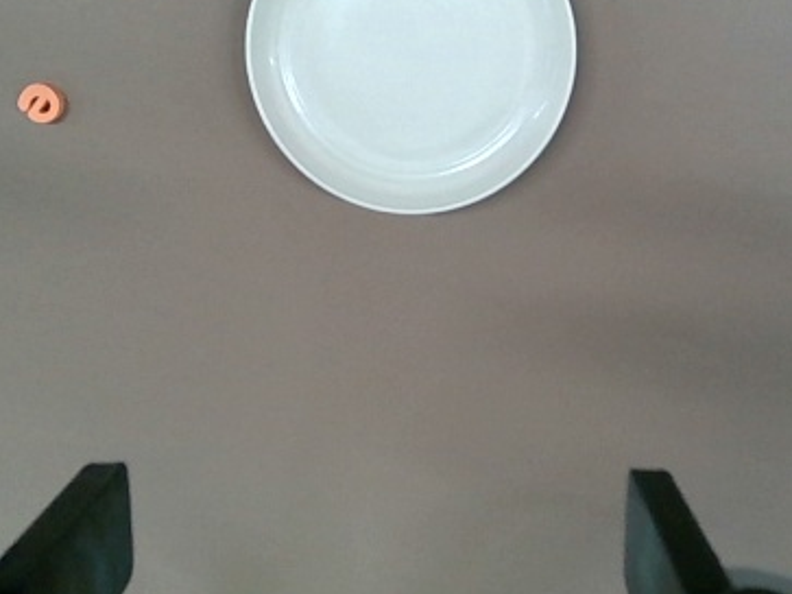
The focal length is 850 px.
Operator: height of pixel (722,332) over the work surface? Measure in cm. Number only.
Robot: 0.0
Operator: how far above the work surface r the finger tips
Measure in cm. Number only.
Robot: 38.8
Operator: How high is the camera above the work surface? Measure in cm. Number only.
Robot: 53.1
